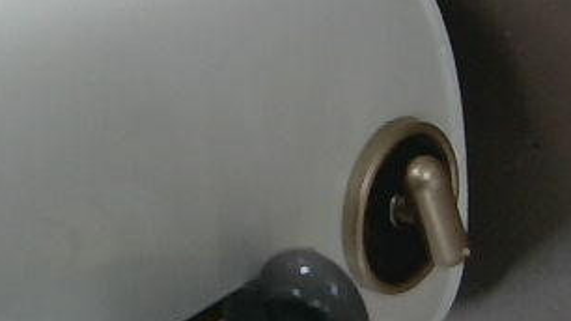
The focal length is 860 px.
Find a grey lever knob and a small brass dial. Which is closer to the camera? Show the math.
Grey lever knob: at (325, 299), depth ~ 16.2 cm
Small brass dial: at (424, 209), depth ~ 18.9 cm
Depths: 16.2 < 18.9
Answer: grey lever knob
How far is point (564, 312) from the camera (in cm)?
22.0
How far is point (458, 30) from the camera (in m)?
0.221
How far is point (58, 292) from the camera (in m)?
0.145
